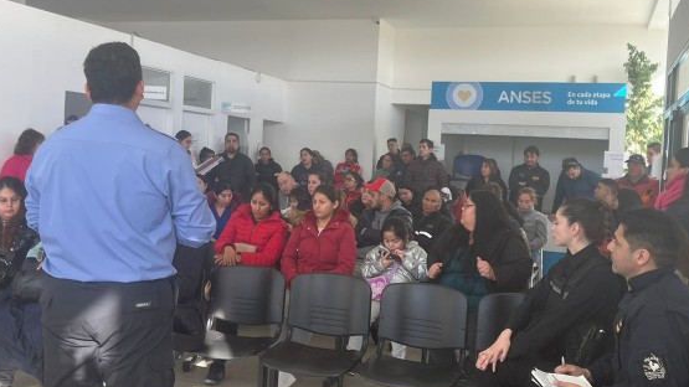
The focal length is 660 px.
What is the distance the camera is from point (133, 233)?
203 cm

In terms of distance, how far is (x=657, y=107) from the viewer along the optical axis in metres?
11.2

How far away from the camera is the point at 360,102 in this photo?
1267 centimetres

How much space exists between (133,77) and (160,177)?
343mm

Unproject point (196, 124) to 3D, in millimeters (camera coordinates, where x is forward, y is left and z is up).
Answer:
(9812, 2197, 1025)

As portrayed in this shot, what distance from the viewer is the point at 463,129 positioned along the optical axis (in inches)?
405

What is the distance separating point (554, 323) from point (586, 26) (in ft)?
34.7

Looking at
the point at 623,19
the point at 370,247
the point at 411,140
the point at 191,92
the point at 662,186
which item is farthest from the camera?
the point at 411,140

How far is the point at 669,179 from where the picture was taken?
4.67 m

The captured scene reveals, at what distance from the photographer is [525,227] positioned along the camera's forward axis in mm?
6260

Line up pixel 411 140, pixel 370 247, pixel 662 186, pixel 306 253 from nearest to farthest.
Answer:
pixel 306 253 → pixel 370 247 → pixel 662 186 → pixel 411 140

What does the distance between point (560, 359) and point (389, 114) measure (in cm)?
1062

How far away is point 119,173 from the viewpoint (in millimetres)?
2002

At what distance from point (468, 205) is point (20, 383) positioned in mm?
2900

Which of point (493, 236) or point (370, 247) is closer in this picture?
point (493, 236)

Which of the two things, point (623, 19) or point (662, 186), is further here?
point (623, 19)

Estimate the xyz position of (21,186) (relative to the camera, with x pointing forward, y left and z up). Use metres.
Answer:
(3.73, 1.83, 0.04)

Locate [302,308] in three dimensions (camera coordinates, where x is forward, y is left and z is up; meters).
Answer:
(3.72, 0.24, -0.64)

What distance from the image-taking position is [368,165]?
1271 cm

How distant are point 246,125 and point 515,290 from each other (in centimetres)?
822

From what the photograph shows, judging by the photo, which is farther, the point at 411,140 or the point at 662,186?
the point at 411,140

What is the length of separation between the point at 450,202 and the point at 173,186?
553 centimetres

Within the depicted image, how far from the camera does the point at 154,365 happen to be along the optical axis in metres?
2.07
